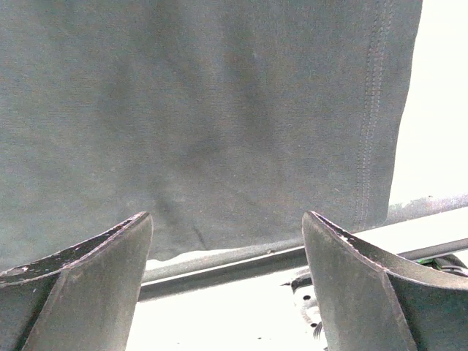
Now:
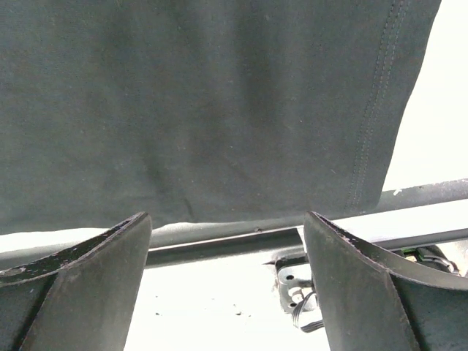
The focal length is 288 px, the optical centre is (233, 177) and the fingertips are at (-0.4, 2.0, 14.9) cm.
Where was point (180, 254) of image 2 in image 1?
[195, 282]
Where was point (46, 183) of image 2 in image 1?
[63, 225]
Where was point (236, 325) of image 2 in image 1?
[257, 346]
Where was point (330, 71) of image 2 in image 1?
[321, 96]
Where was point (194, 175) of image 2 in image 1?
[202, 206]
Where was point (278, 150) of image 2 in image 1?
[281, 174]
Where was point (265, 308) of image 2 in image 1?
[286, 329]
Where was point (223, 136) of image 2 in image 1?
[225, 166]
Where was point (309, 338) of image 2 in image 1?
out of view
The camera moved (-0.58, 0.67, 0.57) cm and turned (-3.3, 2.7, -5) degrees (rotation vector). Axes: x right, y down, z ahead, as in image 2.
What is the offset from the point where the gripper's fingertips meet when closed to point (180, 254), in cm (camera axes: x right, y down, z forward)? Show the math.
Same point in image 1: (195, 282)
Lens distortion: small
With the camera's turn undone = (195, 282) rotated by (3.3, -2.7, 5) degrees = (174, 260)
Parallax in x = 174 - 180 = -6 px, too small to triangulate
Estimated depth ≈ 23.4 cm
Right of the camera = (x - centre x) * depth / focal length = (180 - 233) * 23.4 / 288 = -4.3 cm
Down from the camera = (y - centre y) * depth / focal length = (254 - 177) * 23.4 / 288 = 6.3 cm
From the fingertips = (right, down, depth) - fingertips = (-4.3, 6.3, 23.4) - (-0.4, 2.0, 14.9) = (-3.9, 4.3, 8.5) cm
If I closed now, would that point be between the fingertips? no
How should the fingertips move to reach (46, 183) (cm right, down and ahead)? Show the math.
Same point in image 1: (63, 225)
Lens distortion: small
With the camera's turn undone = (63, 225) rotated by (3.3, -2.7, 5) degrees = (42, 193)
Parallax in y = 193 - 183 = 10 px
Pixels from centre = 193 - 177 = 16 px
Depth = (focal length * move down - pixels from centre * move ahead) / parallax = (288 * 0.67 - 16 * 0.57) / 10 = (192.96 - 9.12) / 10 = 183.84 / 10 = 18.4 cm
Right of the camera ≈ -12.2 cm
Down from the camera ≈ 0.4 cm
From the fingertips = (right, down, depth) - fingertips = (-12.2, 0.4, 18.4) - (-0.4, 2.0, 14.9) = (-11.8, -1.6, 3.5) cm
If I closed now, would that point be between the fingertips? no
